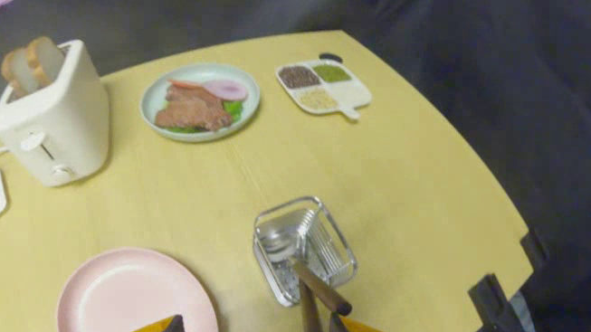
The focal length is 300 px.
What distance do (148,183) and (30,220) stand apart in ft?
0.699

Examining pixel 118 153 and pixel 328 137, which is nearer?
pixel 118 153

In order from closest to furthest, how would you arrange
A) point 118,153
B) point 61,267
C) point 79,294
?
point 79,294
point 61,267
point 118,153

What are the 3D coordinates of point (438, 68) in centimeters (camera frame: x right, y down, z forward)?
(46.6, -37.8, 83.9)

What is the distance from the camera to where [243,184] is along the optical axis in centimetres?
42.2

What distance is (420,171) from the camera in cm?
50.1

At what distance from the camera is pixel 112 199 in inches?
14.40

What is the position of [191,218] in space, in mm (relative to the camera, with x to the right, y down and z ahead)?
(-139, 79, 374)

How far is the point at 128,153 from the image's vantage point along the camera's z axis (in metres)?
0.420

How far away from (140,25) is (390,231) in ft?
2.301

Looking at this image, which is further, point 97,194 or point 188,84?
point 188,84

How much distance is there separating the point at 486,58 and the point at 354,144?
54.6 centimetres

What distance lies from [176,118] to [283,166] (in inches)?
7.53

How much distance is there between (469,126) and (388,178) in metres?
0.520

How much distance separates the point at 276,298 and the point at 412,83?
38.14 inches

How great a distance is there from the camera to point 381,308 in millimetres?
334

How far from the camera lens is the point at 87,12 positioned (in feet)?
1.430

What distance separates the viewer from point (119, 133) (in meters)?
0.443

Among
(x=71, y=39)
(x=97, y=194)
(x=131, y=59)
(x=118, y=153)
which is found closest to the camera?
(x=97, y=194)

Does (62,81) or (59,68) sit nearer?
(62,81)

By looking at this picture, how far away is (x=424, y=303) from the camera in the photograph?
0.344 metres

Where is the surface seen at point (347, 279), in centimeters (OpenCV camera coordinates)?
(5.5, 12.7, 27.2)

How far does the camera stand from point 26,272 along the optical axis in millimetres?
260
